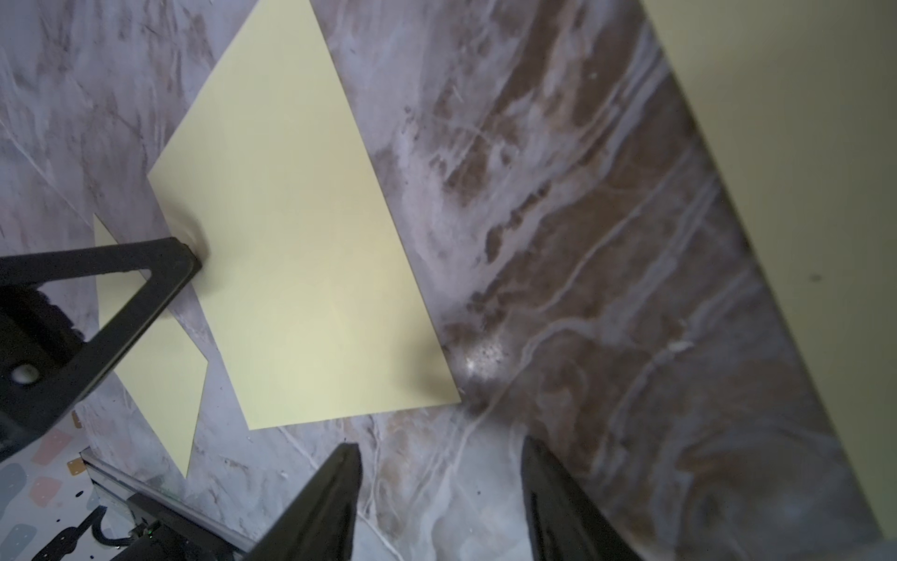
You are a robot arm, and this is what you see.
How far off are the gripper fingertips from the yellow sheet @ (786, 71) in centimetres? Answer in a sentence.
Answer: The yellow sheet @ (786, 71) lies roughly 11 centimeters from the fingertips.
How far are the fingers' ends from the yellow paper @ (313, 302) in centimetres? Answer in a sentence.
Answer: The Euclidean distance from the gripper fingertips to the yellow paper @ (313, 302) is 8 centimeters.
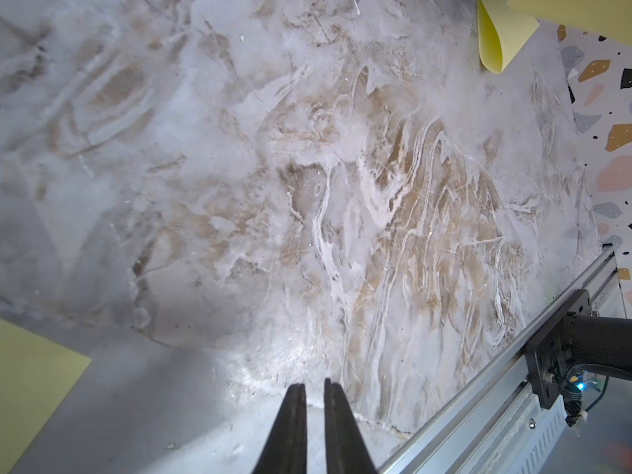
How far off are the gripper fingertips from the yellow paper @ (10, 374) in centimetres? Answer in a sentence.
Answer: The yellow paper @ (10, 374) lies roughly 11 centimeters from the fingertips.
